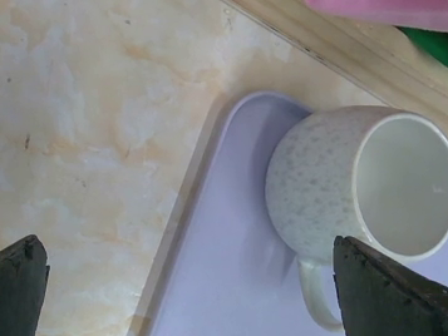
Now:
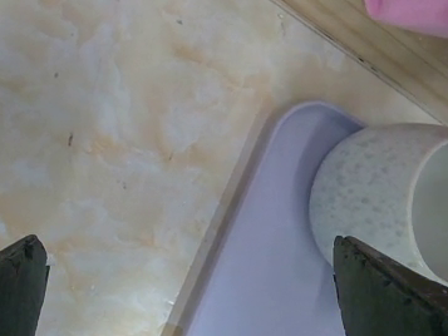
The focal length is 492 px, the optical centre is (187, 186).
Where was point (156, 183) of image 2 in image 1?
[115, 179]
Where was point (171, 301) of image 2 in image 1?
[137, 293]
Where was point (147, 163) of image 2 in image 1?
[105, 160]
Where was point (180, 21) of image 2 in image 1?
[128, 22]
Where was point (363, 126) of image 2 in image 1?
[311, 111]
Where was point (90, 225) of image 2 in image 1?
[53, 224]
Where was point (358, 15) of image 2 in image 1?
[298, 6]
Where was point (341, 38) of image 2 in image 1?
[286, 29]
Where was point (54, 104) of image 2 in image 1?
[9, 108]
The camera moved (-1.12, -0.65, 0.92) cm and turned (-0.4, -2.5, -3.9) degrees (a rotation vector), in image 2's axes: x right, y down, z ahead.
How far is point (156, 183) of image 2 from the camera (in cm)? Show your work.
Match in image 1: (115, 179)
Lens distortion: small
Corrected for the turn = (115, 179) rotated by (0.4, 2.5, 3.9) degrees = (138, 171)
Disparity in x = 138 - 156 = -18 px
Pixels from centre = 138 - 187 = -49 px
Depth = (focal length * move right - pixels from centre * move ahead) / disparity = (492 * (-1.12) - (-49) * 0.92) / (-18) = (-551.04 - (-45.08)) / (-18) = -505.96 / (-18) = 28.1 cm
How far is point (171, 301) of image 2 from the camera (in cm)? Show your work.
Match in image 1: (137, 293)
Lens distortion: small
Corrected for the turn = (137, 293) rotated by (0.4, 2.5, 3.9) degrees = (152, 286)
Disparity in x = 152 - 171 = -19 px
Pixels from centre = 152 - 187 = -35 px
Depth = (focal length * move right - pixels from centre * move ahead) / disparity = (492 * (-1.12) - (-35) * 0.92) / (-19) = (-551.04 - (-32.2)) / (-19) = -518.84 / (-19) = 27.3 cm
